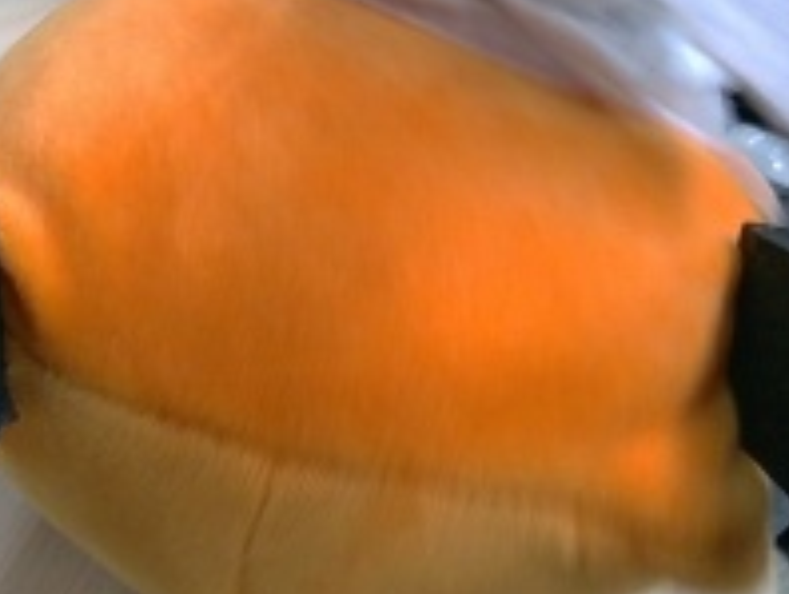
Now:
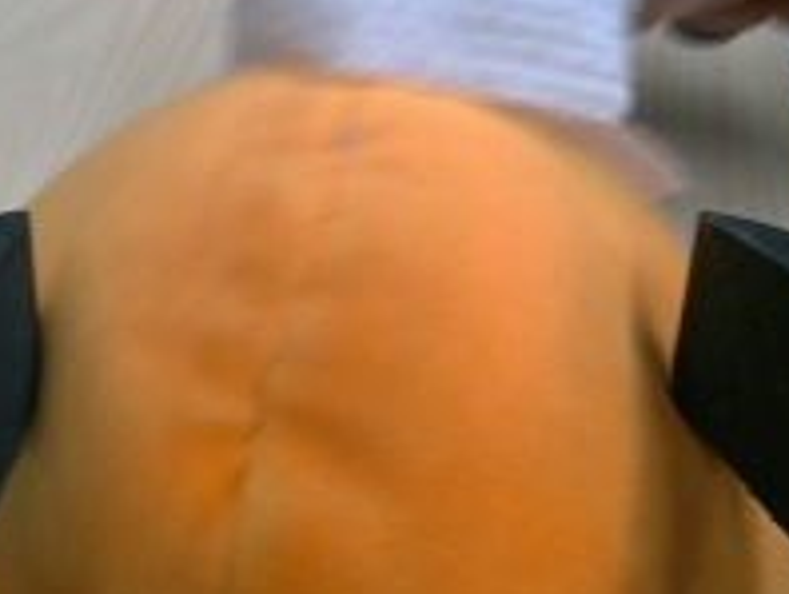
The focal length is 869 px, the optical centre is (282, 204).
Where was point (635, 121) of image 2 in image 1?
hidden
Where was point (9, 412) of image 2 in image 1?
on the gripper
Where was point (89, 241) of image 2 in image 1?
moved
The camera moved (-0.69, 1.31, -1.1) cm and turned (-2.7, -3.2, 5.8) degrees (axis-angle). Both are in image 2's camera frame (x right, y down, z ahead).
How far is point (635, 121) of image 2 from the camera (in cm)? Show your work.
In image 1: hidden, so can't triangulate
Depth: about 28.1 cm
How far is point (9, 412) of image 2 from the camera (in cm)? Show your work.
In image 1: it moves with the camera, so can't triangulate
Depth: about 9.0 cm
